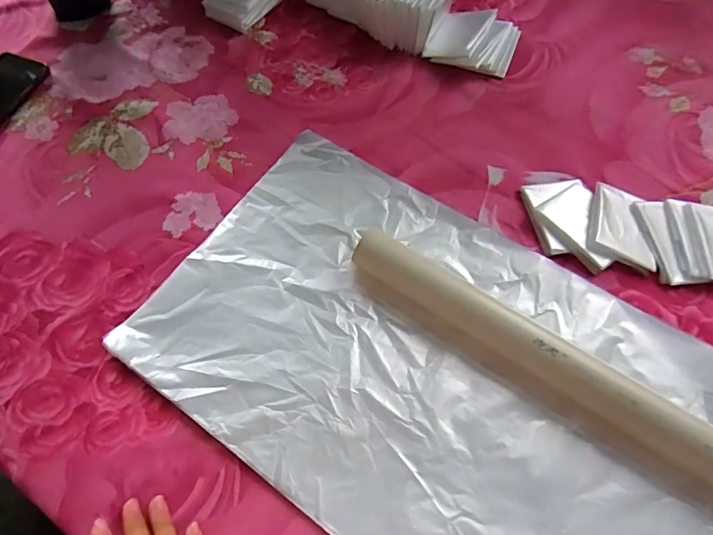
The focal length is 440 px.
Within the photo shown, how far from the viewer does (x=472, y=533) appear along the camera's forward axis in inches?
13.37

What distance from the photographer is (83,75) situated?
517mm

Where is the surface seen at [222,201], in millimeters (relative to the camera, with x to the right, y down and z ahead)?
(-144, -70, 460)

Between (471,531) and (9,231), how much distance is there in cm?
51.5

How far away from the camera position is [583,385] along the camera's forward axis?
364 mm

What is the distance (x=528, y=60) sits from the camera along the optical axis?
1.889 ft

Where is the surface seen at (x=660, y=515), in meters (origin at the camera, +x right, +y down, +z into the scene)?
(0.225, 0.186, 0.354)

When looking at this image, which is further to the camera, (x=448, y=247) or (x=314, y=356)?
(x=448, y=247)

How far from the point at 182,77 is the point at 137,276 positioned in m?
0.269

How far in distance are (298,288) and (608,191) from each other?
32.3cm

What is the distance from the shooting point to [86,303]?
40.0 centimetres

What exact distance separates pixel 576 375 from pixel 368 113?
346 mm

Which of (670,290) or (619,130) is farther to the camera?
(619,130)

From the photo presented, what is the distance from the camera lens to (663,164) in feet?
1.671

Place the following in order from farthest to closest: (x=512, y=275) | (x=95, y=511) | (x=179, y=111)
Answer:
1. (x=179, y=111)
2. (x=512, y=275)
3. (x=95, y=511)

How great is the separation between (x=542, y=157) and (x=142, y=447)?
1.608ft

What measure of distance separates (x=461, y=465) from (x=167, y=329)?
0.277m

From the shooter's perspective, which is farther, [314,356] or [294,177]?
[294,177]

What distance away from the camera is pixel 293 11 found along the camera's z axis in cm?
58.7

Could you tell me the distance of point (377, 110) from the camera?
0.530 metres

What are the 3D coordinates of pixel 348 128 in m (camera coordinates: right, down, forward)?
(-0.011, -0.158, 0.510)

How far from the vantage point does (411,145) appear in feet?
1.666

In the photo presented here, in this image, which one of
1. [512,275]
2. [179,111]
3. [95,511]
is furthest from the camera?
[179,111]
